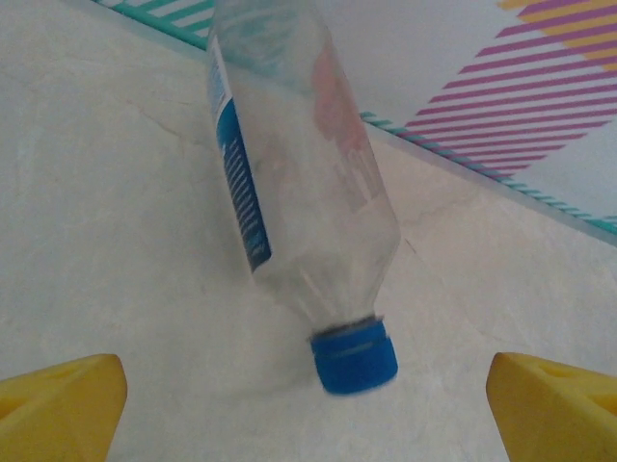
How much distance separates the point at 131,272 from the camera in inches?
6.09

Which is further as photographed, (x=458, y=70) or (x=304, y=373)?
(x=458, y=70)

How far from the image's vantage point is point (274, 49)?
151 mm

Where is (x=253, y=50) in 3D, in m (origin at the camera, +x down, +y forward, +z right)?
(-0.072, 0.148, -0.020)

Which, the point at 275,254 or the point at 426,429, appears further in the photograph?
the point at 426,429

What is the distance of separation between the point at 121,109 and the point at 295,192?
9.9 centimetres

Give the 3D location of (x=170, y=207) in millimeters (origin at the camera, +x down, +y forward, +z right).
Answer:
(-11, 168, -59)

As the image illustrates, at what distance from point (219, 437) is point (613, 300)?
0.260 metres

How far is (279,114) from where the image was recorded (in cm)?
14.4

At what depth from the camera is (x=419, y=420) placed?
0.177 meters

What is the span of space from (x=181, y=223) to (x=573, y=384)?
0.480 ft

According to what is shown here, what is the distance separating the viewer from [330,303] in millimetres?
137

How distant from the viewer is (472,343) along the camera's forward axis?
0.200 metres

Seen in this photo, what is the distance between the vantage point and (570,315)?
230 millimetres

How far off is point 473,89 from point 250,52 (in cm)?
12.7

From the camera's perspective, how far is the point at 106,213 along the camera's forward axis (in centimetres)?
15.8

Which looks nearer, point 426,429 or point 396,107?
point 426,429
